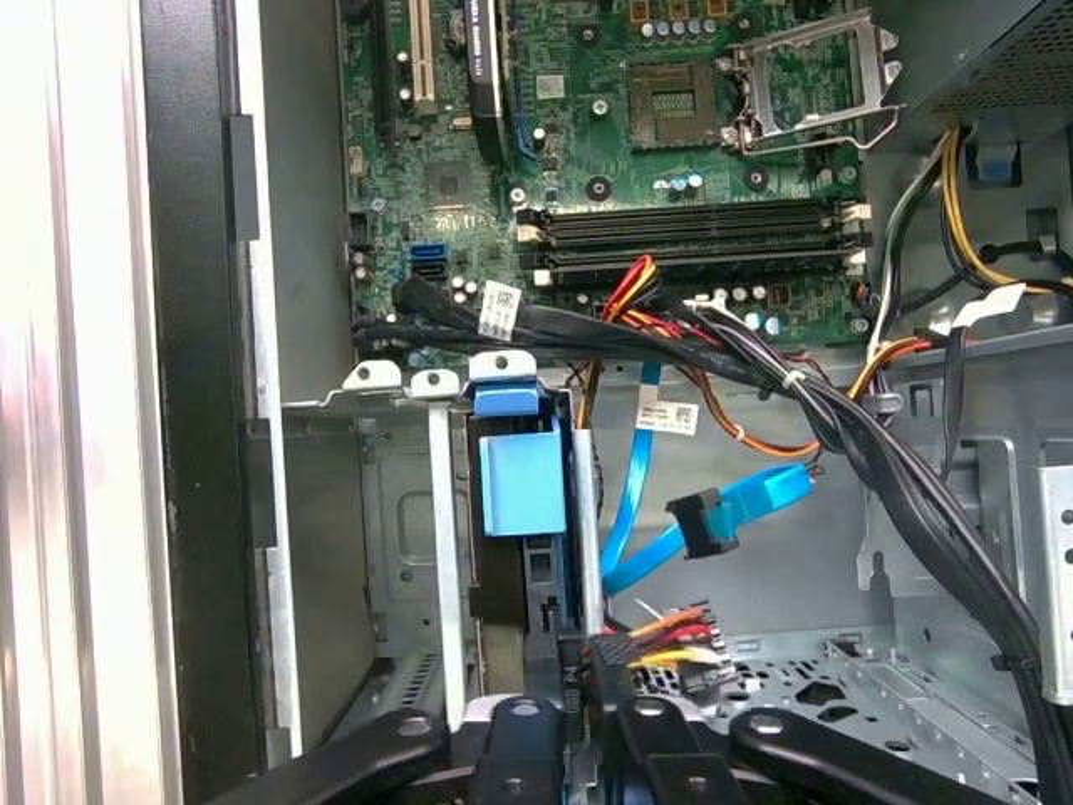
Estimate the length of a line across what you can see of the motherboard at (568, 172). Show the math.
Actual size ≈ 24.4 cm
Endpoints: (347, 172), (860, 172)
Apparent size = 860 - 347 = 513 px
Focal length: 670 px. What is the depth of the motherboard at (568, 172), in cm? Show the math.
Distance from the camera = focal length × actual size / apparent size = 670 × 24.4 / 513 = 31.9 cm
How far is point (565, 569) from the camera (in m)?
0.184
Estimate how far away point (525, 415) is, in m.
0.178
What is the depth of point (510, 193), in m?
0.317
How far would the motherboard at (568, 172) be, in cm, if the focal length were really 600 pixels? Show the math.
Distance from the camera = focal length × actual size / apparent size = 600 × 24.4 / 513 = 28.5 cm
